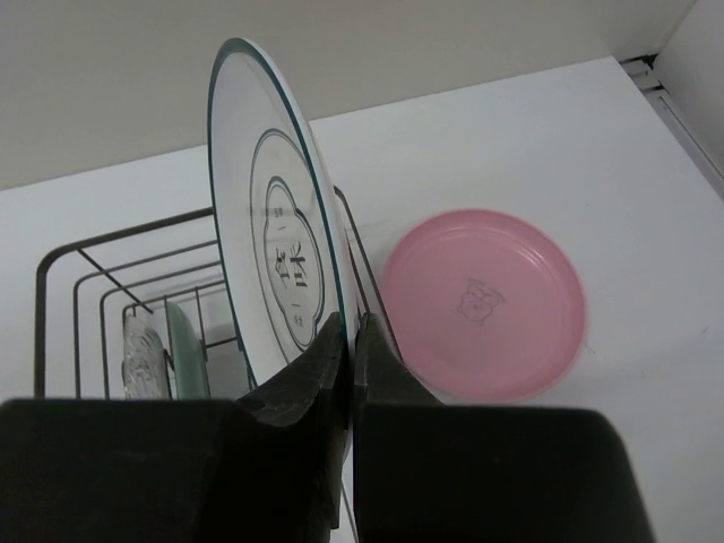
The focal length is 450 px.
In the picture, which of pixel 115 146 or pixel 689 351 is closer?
pixel 689 351

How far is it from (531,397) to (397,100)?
385 millimetres

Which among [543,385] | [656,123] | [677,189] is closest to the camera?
[543,385]

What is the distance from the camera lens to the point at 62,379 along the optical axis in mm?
418

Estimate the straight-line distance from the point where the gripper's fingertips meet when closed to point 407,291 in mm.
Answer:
303

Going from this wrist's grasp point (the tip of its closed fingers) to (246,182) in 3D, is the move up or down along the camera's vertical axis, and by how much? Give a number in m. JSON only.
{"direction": "up", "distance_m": 0.060}

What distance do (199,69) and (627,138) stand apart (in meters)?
0.50

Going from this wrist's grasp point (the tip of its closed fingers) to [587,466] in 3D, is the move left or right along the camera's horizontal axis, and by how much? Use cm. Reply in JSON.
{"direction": "right", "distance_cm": 2.1}

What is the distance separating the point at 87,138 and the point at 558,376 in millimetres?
539

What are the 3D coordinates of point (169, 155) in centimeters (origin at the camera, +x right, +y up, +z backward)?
(-24.3, 13.5, -52.9)

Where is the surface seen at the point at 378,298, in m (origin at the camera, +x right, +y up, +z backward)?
(0.006, -0.029, -0.434)

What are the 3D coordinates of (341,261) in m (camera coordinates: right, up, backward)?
(-0.008, 0.002, -0.121)

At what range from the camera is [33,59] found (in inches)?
15.24

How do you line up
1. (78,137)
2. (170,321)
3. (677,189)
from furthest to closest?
1. (677,189)
2. (78,137)
3. (170,321)

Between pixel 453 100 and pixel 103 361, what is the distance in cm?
49.2

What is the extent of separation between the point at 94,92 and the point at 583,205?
20.79 inches

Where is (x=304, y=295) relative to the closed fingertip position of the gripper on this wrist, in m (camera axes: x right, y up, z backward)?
(-0.022, 0.008, -0.033)

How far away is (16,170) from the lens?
0.49 metres

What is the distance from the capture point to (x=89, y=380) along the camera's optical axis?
417 millimetres

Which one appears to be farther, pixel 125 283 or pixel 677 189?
pixel 677 189

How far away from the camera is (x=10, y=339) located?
0.43 m

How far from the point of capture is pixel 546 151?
1.755ft

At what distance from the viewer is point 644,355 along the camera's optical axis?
0.43 metres

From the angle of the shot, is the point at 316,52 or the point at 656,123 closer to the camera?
the point at 316,52

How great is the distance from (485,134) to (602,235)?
0.18 m

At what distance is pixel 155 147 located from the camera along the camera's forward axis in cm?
51.7

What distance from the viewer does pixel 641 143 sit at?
54.3 cm
